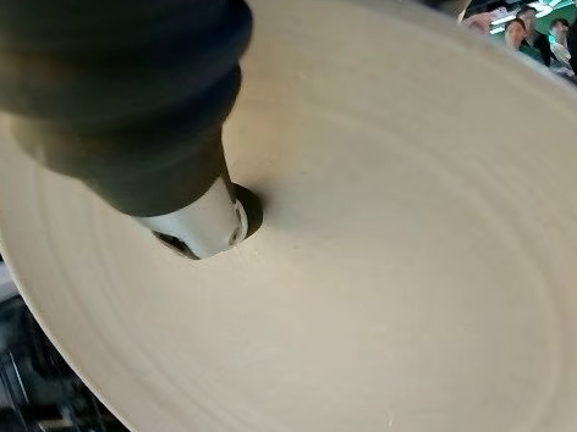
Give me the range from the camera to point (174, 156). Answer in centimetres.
6.3
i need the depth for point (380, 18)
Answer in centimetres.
6.3
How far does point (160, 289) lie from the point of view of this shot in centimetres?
14.9
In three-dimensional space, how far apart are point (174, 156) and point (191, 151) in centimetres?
0.3
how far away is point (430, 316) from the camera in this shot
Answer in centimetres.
12.3
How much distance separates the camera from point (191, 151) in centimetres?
6.4
